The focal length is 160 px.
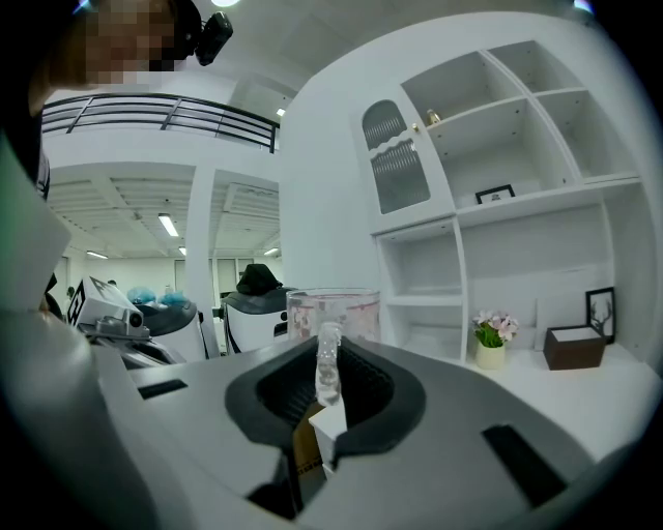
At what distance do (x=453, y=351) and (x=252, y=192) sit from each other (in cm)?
286.3

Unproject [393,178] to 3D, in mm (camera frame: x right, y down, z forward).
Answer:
(214, -299, 498)

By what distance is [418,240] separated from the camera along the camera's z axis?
2.201 feet

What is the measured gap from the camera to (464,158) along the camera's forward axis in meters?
0.473

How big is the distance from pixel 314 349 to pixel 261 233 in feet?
14.175

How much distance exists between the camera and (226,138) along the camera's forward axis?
1.622 meters

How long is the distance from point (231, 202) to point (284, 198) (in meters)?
1.241

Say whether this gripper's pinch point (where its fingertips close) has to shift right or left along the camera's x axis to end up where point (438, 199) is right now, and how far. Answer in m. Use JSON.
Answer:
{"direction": "right", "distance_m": 0.319}

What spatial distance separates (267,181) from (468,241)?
6.860ft

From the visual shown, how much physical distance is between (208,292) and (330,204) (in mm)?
1322

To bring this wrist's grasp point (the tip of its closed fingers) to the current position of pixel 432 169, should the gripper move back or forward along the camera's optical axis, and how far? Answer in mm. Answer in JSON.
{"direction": "forward", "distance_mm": 288}

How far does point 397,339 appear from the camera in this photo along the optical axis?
58.2cm

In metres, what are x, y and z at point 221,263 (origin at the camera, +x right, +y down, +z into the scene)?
(-3.630, 0.034, 4.452)

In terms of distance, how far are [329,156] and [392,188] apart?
2.922 feet

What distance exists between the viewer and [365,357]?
0.078m

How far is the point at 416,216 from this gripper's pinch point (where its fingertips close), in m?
0.476

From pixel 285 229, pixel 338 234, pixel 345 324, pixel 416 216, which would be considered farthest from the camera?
pixel 285 229

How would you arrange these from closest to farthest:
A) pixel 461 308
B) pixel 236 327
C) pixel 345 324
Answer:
pixel 345 324 → pixel 461 308 → pixel 236 327

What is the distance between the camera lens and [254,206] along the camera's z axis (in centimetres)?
264.0

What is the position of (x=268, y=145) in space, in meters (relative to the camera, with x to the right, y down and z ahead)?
(-1.006, -1.841, 2.017)

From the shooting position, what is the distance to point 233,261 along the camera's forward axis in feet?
15.501

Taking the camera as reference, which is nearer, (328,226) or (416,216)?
(416,216)

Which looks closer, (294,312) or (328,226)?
(294,312)

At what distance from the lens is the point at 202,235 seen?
1.211m

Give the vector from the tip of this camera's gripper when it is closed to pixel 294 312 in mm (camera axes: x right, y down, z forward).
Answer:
(-25, -12, 17)

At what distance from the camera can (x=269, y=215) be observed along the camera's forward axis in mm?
3122

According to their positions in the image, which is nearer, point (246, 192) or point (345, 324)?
point (345, 324)
